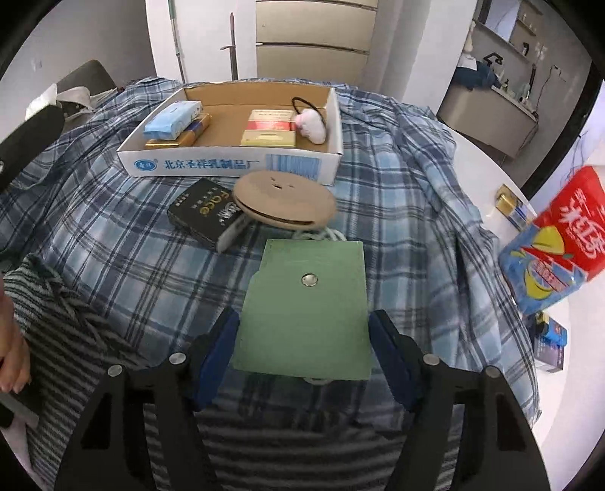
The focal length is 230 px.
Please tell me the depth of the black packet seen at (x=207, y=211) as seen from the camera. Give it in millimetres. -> The camera is 169 millimetres from the black packet seen at (x=207, y=211).
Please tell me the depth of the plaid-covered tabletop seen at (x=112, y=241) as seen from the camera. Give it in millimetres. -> The camera is 171 millimetres from the plaid-covered tabletop seen at (x=112, y=241).
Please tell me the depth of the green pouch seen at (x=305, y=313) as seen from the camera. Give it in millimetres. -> The camera is 117 millimetres from the green pouch seen at (x=305, y=313).
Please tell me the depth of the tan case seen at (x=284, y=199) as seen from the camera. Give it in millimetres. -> The camera is 156 millimetres from the tan case seen at (x=284, y=199).
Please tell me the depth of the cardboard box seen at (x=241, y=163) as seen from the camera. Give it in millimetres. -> The camera is 199 millimetres from the cardboard box seen at (x=241, y=163).
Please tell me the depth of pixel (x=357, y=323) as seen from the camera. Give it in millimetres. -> The camera is 112 millimetres from pixel (x=357, y=323).
